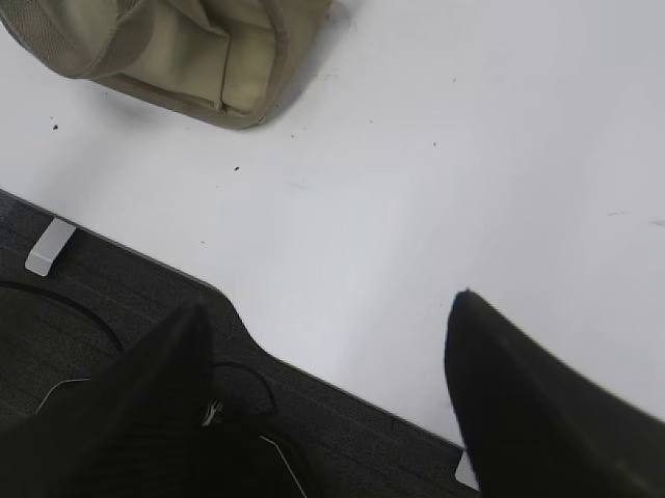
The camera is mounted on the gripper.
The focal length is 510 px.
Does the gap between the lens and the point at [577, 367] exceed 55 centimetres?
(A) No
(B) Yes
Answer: (A) No
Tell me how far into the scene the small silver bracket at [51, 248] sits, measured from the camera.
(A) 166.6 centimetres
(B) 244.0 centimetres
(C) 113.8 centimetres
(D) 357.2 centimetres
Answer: (C) 113.8 centimetres
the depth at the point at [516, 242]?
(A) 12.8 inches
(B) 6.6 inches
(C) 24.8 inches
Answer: (A) 12.8 inches
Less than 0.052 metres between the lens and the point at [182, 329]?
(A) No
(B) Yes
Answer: (A) No
